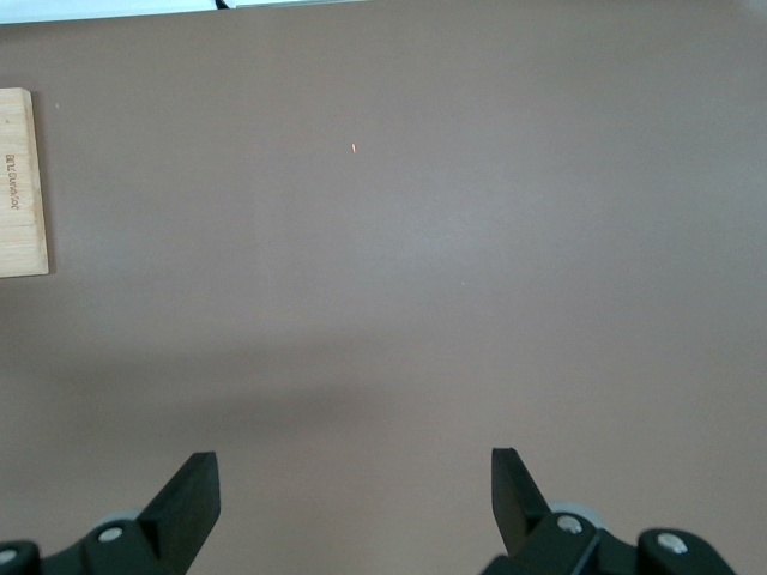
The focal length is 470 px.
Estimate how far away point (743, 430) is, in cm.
62.8
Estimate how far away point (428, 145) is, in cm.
61.1
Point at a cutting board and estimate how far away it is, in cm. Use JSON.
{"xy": [22, 181], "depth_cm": 58.9}
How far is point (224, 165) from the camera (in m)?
0.608
